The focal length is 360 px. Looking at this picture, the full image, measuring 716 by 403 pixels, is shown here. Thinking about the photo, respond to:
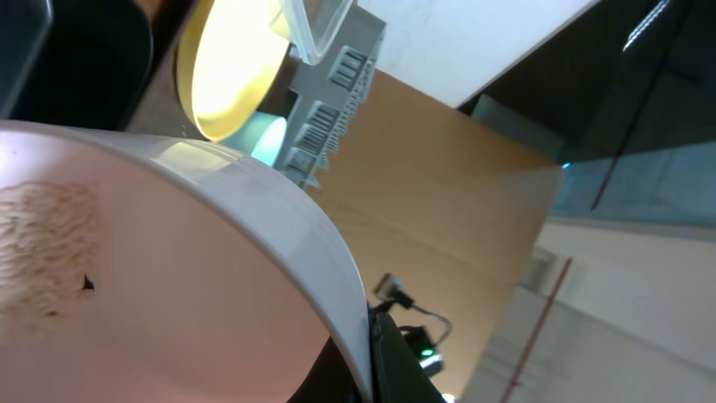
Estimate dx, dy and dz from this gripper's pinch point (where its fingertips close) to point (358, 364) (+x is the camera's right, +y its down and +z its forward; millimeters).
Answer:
(1, -5, -31)

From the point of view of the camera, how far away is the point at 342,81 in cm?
55.7

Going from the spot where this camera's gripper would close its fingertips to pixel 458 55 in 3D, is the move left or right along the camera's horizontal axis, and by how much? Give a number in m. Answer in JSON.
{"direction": "right", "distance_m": 0.225}

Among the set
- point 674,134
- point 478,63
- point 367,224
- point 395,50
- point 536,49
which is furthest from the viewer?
point 674,134

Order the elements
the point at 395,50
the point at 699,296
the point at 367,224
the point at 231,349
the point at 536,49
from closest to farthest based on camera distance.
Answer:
the point at 231,349 → the point at 536,49 → the point at 395,50 → the point at 367,224 → the point at 699,296

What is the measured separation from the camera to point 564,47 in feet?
3.789

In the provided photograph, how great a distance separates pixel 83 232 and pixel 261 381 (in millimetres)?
77

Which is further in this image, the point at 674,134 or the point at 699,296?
the point at 674,134

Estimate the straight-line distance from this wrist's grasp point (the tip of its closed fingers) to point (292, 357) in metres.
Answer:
0.043

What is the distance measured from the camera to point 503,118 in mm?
1249

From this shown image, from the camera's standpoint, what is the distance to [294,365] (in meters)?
0.126

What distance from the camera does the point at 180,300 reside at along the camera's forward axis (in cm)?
12.7

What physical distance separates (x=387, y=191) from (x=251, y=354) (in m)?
1.015

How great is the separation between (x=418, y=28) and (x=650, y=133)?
2.288m

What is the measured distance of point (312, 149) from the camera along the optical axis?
555 millimetres

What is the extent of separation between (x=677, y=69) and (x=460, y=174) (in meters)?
2.052

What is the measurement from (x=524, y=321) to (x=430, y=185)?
92.99 inches

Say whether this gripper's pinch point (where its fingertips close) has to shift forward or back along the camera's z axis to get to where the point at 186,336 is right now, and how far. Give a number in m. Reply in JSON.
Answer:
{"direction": "forward", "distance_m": 0.034}

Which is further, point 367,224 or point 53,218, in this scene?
point 367,224

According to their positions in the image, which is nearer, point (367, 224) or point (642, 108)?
point (367, 224)

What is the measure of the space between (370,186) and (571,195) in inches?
89.26

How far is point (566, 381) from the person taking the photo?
2.506 metres

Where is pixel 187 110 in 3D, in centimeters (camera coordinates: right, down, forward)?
(-14.1, -7.5, 29.3)

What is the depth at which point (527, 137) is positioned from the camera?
1293mm

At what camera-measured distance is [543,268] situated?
2.882 metres

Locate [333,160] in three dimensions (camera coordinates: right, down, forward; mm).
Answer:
(-82, -126, 1103)

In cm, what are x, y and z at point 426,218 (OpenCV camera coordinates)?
(20.9, 5.3, 115.5)
